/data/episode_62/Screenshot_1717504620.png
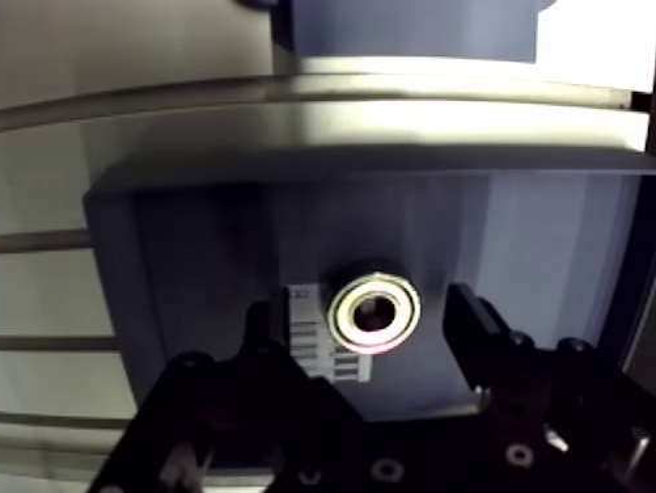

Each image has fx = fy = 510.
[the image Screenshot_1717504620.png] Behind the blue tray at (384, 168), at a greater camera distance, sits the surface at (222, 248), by 0.026 metres.
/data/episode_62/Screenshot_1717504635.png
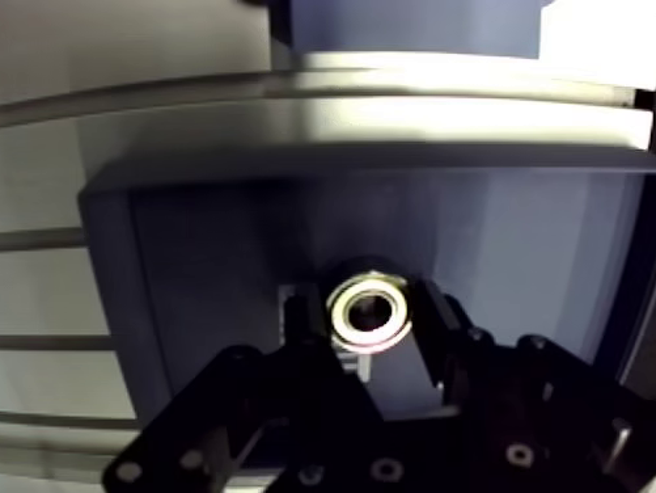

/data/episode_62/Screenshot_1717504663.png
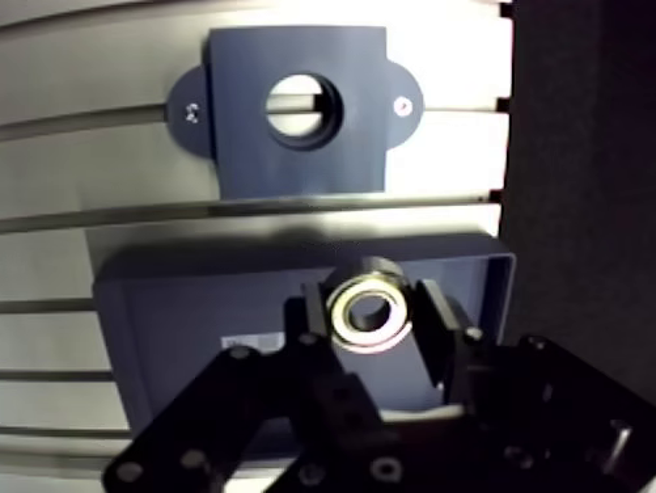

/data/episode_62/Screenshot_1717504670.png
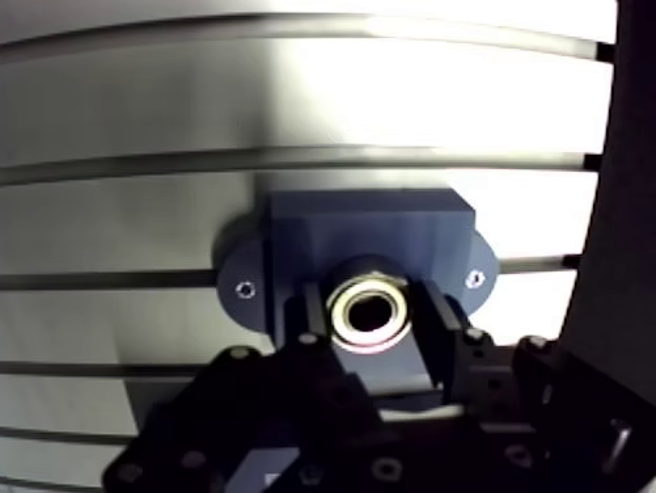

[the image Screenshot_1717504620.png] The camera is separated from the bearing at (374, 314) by 0.184 metres.
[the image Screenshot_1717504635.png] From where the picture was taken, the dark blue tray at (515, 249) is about 0.186 metres away.
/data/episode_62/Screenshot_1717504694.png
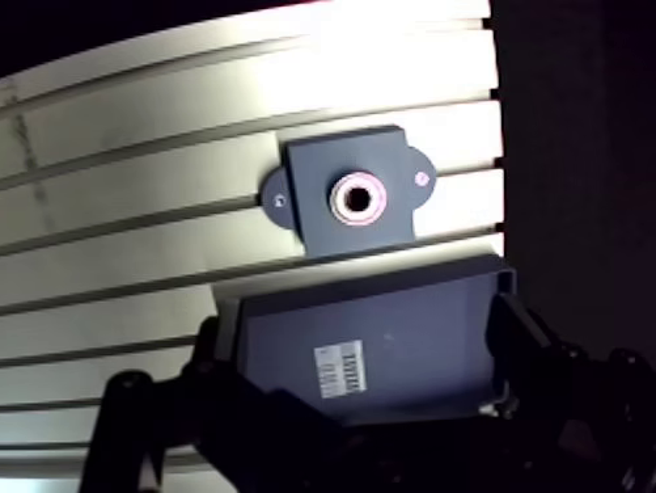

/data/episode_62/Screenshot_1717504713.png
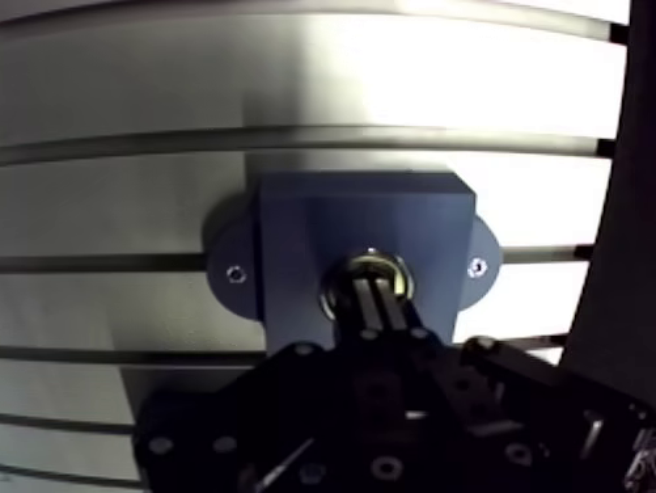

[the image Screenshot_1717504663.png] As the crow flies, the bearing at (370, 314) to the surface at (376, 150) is 0.076 metres.
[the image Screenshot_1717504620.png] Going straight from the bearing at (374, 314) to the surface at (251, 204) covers 0.060 metres.
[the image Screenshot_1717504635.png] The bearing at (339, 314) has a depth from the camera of 0.176 metres.
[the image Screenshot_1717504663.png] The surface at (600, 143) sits 1.309 metres from the camera.
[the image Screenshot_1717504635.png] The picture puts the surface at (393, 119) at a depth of 0.165 metres.
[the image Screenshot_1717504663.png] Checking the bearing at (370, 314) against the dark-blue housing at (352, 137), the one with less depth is the bearing.
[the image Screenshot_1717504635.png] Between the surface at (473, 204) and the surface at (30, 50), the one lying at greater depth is the surface at (473, 204).
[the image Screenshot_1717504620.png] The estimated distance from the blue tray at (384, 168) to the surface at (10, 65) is 0.132 metres.
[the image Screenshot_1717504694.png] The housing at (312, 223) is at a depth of 0.319 metres.
